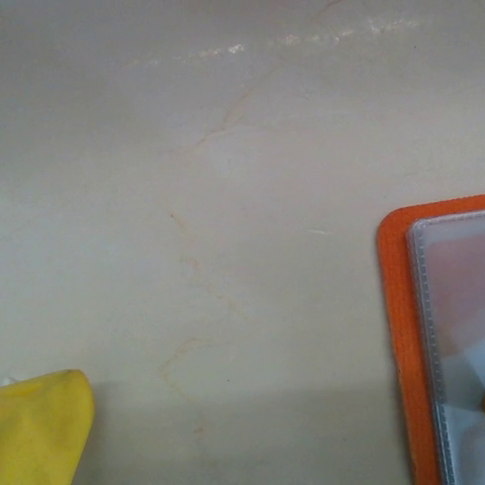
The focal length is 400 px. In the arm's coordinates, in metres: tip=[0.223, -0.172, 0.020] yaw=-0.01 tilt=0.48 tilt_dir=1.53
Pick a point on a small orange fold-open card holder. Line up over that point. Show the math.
Small orange fold-open card holder: at (393, 232)
Where the gripper would land: (288, 381)
Gap right in the picture ≈ 0.027 m
Gap up in the picture ≈ 0.037 m
Picture right, in the arm's axes = (cos(yaw), sin(yaw)) = (cos(-0.01), sin(-0.01)) = (1.000, -0.010)
Picture up, in the arm's axes = (-sin(yaw), cos(yaw)) = (0.010, 1.000)
Move = gap right × picture right + gap up × picture up = 0.027 × (1.000, -0.010) + 0.037 × (0.010, 1.000) = (0.027, 0.037) m
Target = tip + move = (0.223, -0.172) + (0.027, 0.037) = (0.250, -0.135) m
Length of the move = √(0.027² + 0.037²) = 0.046 m
Lined up already (within 0.02 m)? 0.046 ≥ 0.02, so no
